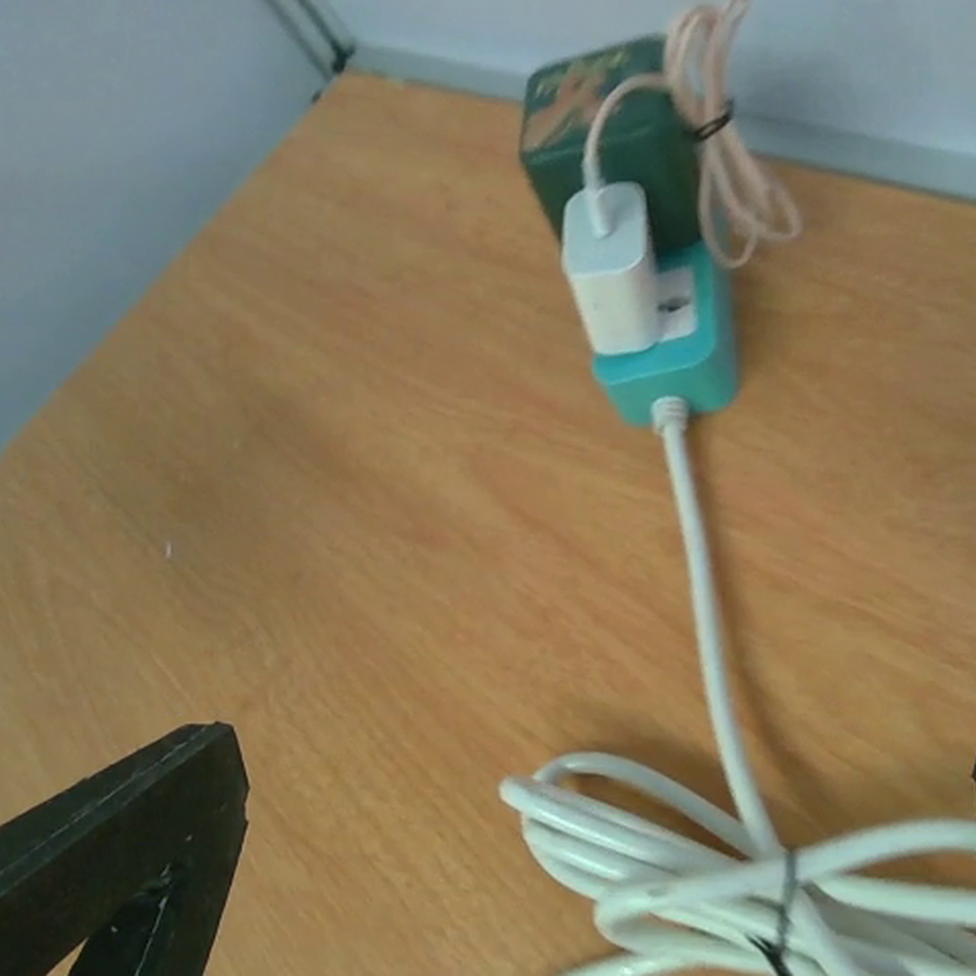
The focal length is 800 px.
Query: Hey, in this wrist-cam shot, is the dark green plug cube at (645, 147) down or up from the turquoise socket strip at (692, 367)?
1. up
2. down
Result: 1. up
Query: In the robot's view, is the white plug wider than 50 mm?
1. No
2. Yes
Result: 1. No
Query: With respect to the white plug at (611, 269), what is the relative position of the turquoise socket strip at (692, 367) along the camera's left/right, up/down and forward/back axes?
1. 29 mm to the left, 28 mm up and 25 mm forward
2. 29 mm to the left, 28 mm down and 25 mm forward
3. 29 mm to the right, 28 mm up and 25 mm forward
4. 29 mm to the right, 28 mm down and 25 mm forward
Result: 4. 29 mm to the right, 28 mm down and 25 mm forward
